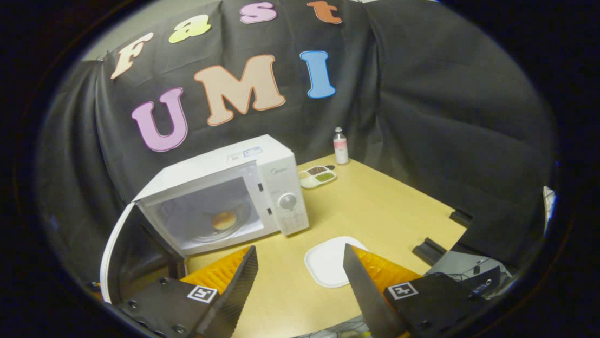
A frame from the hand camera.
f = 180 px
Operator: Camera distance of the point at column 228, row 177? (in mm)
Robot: The z-distance from the camera to the point at column 228, row 177 is 347 mm.
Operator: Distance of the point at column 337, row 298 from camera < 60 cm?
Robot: Yep
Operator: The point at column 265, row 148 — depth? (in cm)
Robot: The camera is separated from the point at column 265, row 148 by 42.9 cm.
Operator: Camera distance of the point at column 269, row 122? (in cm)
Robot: Looking through the camera, the point at column 269, row 122 is about 74.6 cm away.
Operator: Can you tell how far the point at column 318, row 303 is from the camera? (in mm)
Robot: The estimated depth of the point at column 318, row 303 from the camera is 238 mm.
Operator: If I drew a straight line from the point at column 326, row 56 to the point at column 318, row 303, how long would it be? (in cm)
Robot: A string stretched from the point at column 326, row 56 to the point at column 318, row 303 would measure 105.1 cm.
